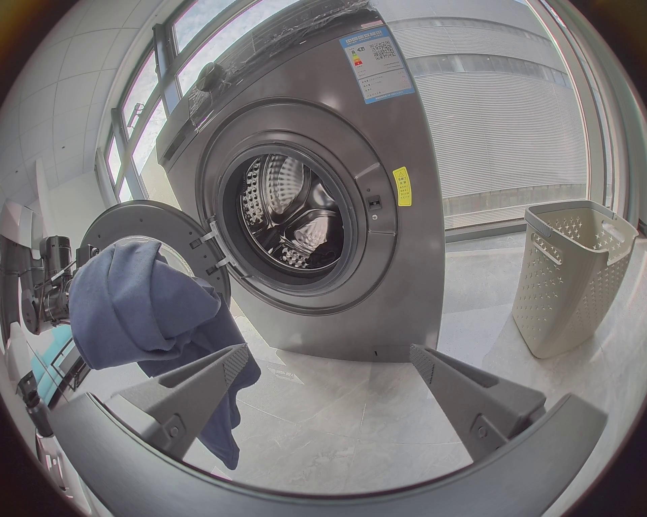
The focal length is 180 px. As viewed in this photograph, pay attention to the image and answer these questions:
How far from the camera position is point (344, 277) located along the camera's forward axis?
1.131 ft

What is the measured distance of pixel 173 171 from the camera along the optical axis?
1.137 ft

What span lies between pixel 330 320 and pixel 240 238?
0.312 meters

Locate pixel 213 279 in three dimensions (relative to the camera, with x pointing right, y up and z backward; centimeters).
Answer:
(-28.0, -5.2, -39.6)

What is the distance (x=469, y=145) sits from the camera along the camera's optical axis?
2.063 ft

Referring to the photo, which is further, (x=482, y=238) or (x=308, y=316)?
(x=482, y=238)

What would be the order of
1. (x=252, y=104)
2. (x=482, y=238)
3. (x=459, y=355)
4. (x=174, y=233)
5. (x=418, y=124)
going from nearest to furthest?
(x=418, y=124)
(x=252, y=104)
(x=174, y=233)
(x=459, y=355)
(x=482, y=238)

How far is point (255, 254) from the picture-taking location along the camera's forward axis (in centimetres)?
45.8

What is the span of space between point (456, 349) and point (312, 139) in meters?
0.632

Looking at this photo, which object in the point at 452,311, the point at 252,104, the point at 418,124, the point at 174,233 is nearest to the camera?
the point at 418,124

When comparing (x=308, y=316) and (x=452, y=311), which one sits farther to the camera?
(x=452, y=311)

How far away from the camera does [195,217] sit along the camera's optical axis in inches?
15.94

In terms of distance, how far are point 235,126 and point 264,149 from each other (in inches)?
3.21

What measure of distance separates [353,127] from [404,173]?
0.310 feet

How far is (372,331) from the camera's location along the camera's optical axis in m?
0.394

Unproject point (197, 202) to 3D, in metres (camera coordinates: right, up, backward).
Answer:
(-0.324, 0.143, -0.376)

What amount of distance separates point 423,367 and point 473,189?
1102 millimetres

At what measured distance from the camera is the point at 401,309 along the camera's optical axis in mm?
333

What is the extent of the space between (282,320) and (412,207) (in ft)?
1.475

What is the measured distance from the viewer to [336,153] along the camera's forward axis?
0.775 ft

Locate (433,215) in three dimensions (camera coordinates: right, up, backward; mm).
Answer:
(158, 62, -228)

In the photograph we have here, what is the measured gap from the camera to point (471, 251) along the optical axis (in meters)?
0.763

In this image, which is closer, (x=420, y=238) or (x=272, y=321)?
(x=420, y=238)
